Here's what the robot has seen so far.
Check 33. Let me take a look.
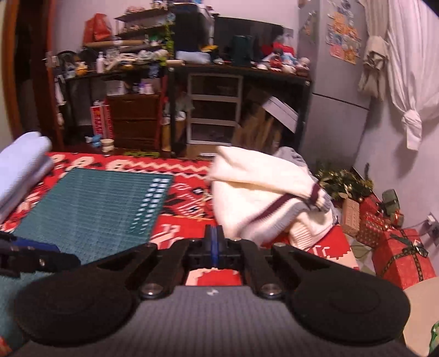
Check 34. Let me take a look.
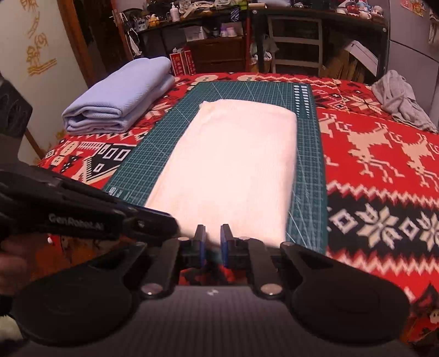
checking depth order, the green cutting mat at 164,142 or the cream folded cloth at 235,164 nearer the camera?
cream folded cloth
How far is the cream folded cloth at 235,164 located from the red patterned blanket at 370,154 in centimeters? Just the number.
21
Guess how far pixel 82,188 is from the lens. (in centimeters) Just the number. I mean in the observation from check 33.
39
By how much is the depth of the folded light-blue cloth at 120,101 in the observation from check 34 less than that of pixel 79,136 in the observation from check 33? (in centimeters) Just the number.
153
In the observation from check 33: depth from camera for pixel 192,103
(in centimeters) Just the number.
163
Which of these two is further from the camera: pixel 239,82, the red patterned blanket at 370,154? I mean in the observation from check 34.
pixel 239,82
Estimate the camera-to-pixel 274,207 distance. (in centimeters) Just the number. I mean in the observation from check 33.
30
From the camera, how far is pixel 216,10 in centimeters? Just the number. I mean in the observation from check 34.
117
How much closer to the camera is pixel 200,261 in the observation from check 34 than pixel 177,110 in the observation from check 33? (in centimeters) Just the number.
138
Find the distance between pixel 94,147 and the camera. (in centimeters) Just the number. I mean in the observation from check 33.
175
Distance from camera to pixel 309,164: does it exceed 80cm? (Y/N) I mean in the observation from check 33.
Y
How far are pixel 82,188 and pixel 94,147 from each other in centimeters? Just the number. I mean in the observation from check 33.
164
